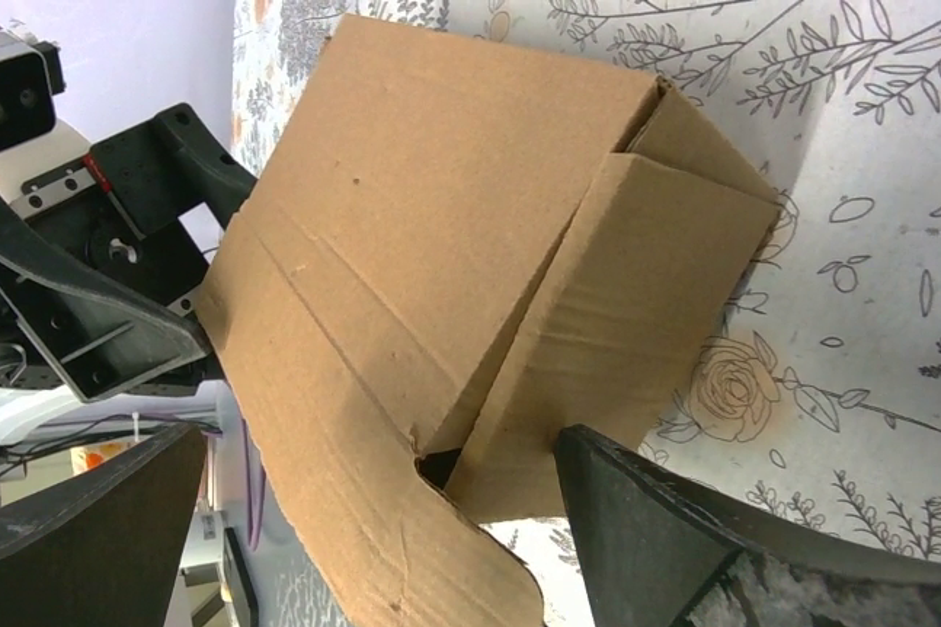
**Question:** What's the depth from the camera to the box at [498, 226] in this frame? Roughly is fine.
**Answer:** The camera is 14 cm from the box at [498, 226].

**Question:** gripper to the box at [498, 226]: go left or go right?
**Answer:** Right, as far as I can tell.

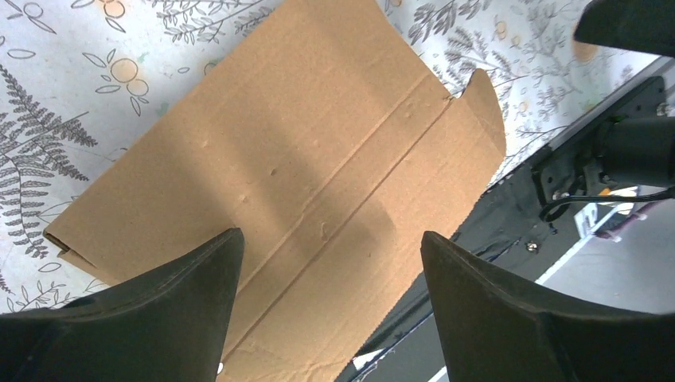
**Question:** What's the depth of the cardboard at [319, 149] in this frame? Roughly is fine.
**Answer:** The camera is 16 cm from the cardboard at [319, 149].

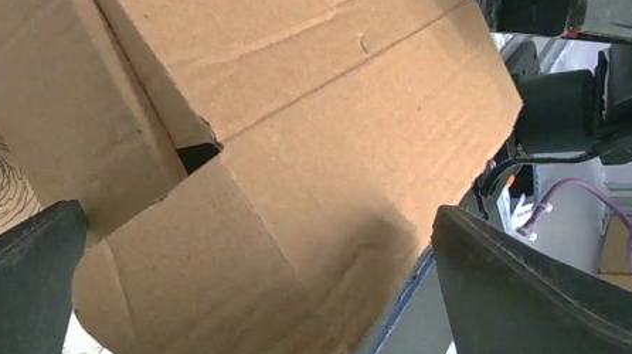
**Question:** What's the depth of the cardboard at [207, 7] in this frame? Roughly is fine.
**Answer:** The camera is 14 cm from the cardboard at [207, 7].

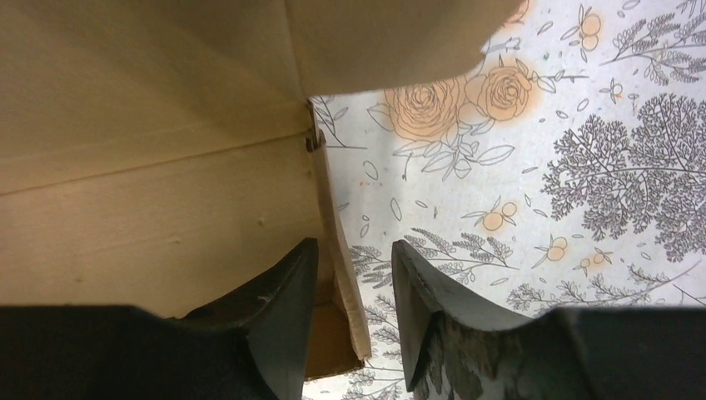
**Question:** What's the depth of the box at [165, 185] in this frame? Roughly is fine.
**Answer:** The camera is 16 cm from the box at [165, 185].

